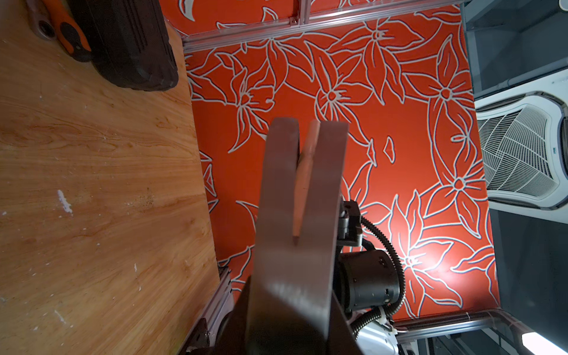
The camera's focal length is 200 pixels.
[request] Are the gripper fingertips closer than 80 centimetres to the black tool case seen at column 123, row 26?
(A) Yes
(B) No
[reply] (A) Yes
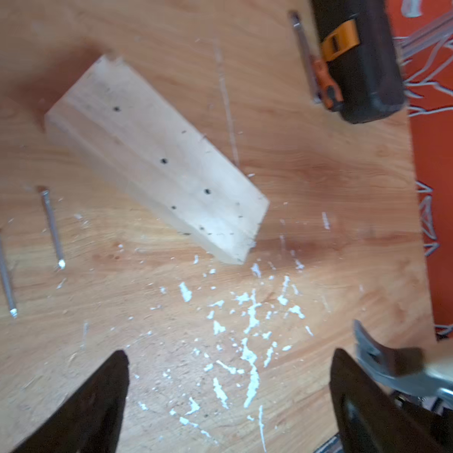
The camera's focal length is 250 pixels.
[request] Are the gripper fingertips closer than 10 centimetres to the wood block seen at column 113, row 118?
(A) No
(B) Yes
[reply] (A) No
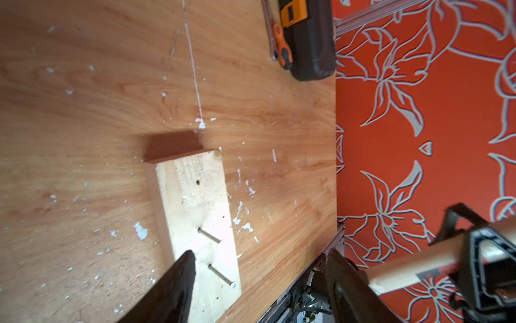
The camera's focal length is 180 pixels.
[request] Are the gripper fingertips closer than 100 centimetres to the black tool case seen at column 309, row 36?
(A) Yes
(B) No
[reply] (A) Yes
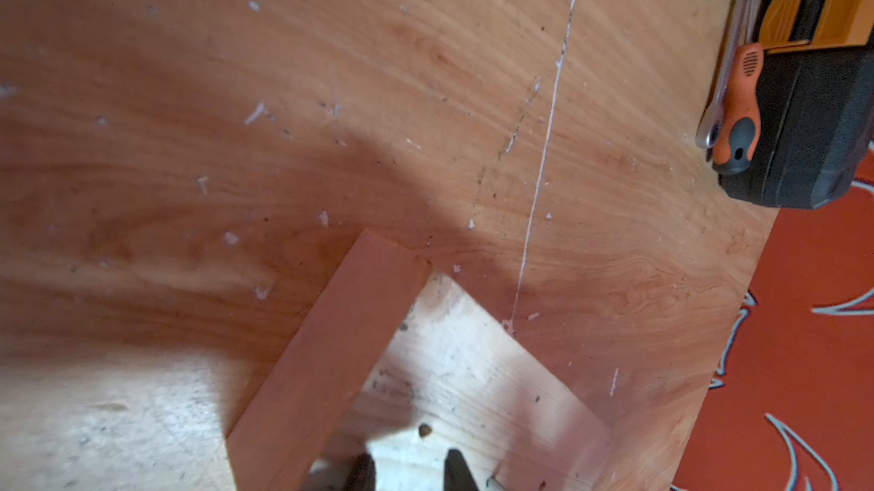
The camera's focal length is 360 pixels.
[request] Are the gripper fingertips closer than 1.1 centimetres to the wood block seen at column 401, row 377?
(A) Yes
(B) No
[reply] (B) No
